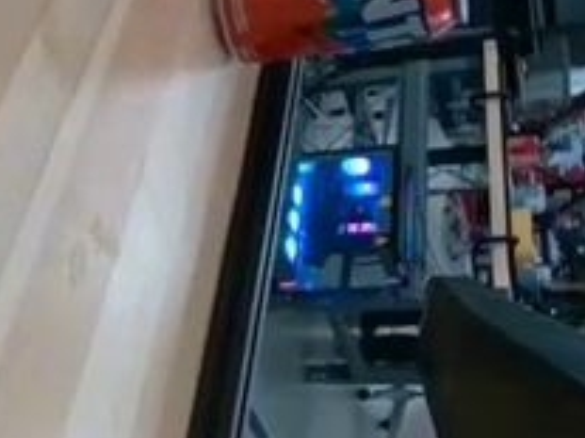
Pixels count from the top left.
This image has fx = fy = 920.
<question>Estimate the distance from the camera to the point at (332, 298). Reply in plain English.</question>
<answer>Depth: 3.31 meters.</answer>
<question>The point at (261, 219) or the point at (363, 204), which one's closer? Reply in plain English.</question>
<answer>The point at (261, 219) is in front.</answer>
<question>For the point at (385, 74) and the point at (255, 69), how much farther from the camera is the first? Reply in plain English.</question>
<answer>Something like 2.98 meters.</answer>
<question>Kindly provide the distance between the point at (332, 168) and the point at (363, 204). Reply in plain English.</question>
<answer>approx 0.17 meters</answer>
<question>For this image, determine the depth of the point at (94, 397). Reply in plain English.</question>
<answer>Roughly 0.35 meters.</answer>
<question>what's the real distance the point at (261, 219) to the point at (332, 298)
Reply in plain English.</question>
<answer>That's roughly 2.82 meters.</answer>
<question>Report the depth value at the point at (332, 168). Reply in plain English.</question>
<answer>Maybe 3.35 meters.</answer>
